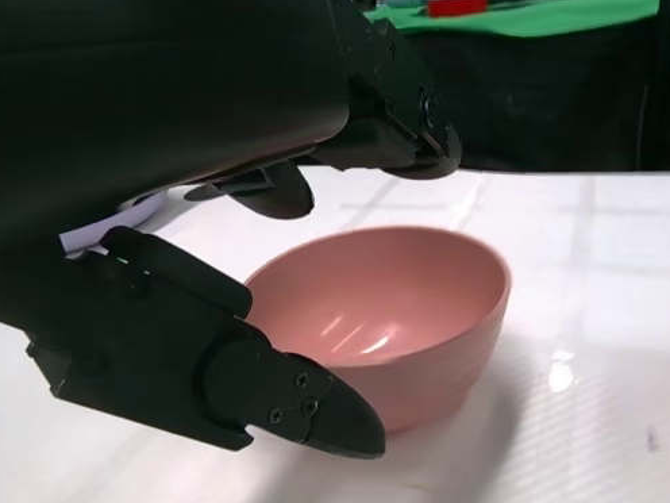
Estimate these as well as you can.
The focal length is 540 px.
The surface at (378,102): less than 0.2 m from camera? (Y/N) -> Y.
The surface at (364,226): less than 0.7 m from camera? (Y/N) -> Y.
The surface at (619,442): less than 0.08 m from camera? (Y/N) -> N.
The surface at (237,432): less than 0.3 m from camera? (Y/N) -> Y.
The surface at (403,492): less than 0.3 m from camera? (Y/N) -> Y.
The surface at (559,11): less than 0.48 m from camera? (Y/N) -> N.
